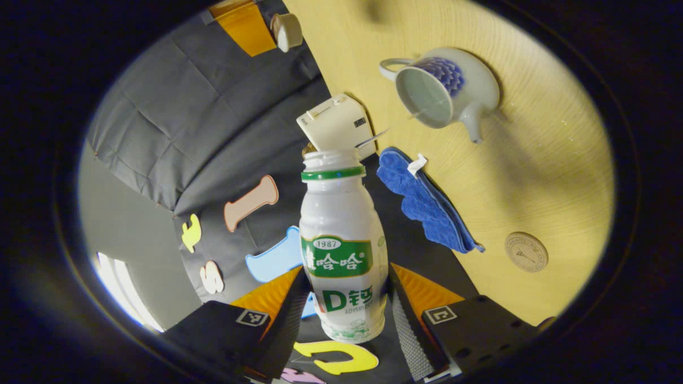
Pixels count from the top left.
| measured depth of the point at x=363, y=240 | 0.091 m |
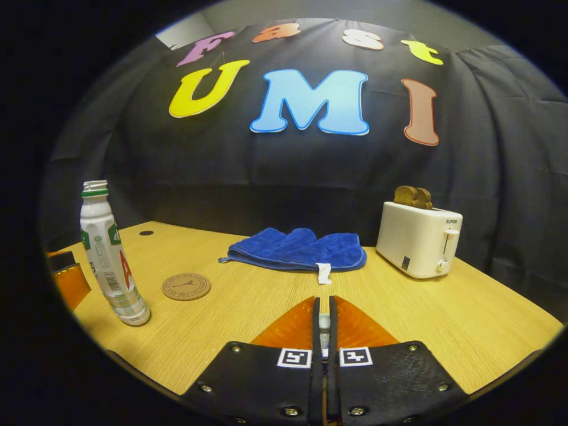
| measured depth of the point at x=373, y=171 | 0.555 m |
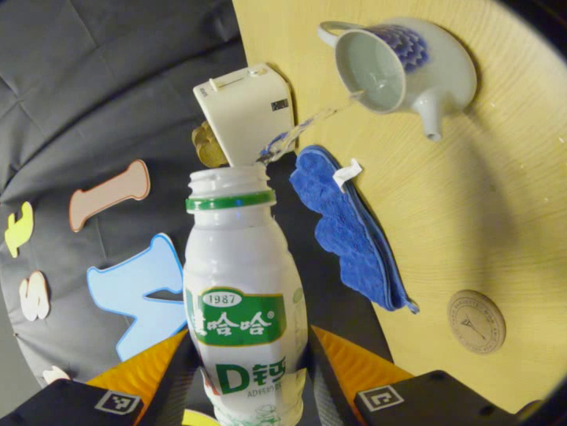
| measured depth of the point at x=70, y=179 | 0.589 m |
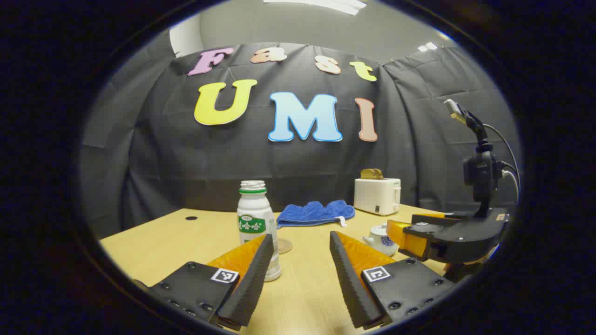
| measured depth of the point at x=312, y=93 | 0.545 m |
